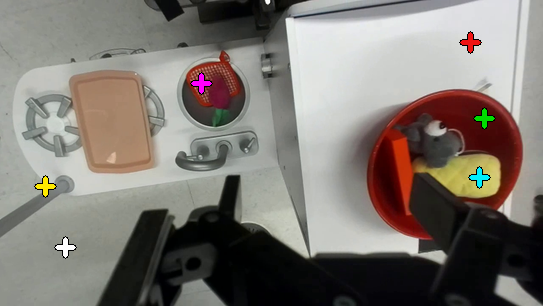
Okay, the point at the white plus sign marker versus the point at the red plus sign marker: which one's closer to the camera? point at the red plus sign marker
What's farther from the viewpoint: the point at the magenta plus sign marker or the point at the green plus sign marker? point at the magenta plus sign marker
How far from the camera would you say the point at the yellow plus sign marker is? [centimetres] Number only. 123.3
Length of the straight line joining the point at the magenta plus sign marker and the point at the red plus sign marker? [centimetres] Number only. 52.5
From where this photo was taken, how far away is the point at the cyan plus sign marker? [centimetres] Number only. 31.1
